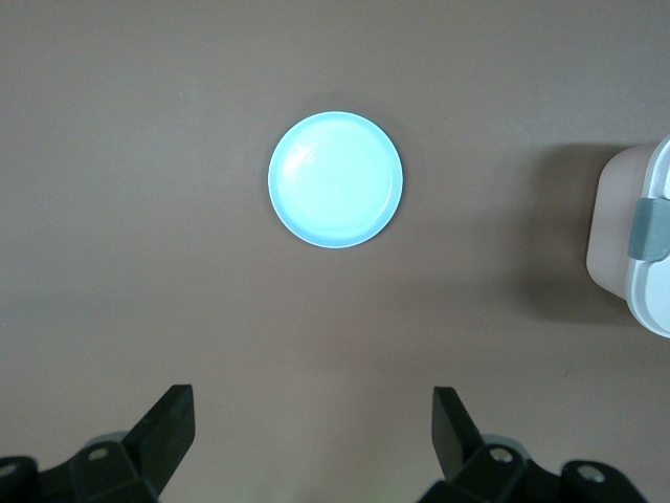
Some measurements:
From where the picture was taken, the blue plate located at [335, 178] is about 0.57 meters away.
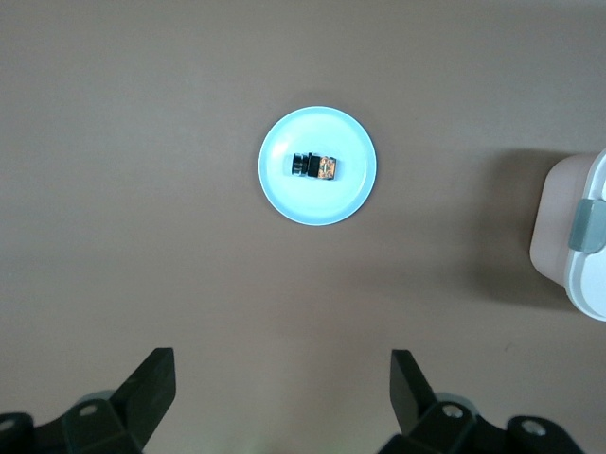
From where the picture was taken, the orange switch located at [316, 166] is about 0.56 meters away.
